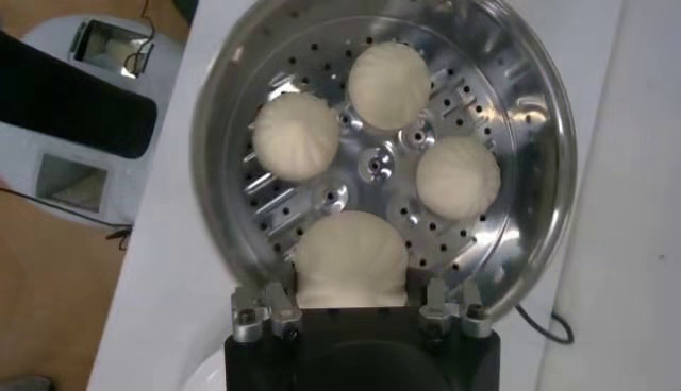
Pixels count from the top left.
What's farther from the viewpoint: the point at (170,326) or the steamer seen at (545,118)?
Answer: The point at (170,326).
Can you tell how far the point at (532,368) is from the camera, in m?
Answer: 0.494 meters.
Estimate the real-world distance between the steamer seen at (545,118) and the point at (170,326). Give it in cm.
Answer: 48.2 centimeters.
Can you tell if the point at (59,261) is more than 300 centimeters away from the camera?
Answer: Nope.
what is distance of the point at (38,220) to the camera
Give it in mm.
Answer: 1130 millimeters.
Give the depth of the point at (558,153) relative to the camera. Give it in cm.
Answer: 27.4 centimeters.
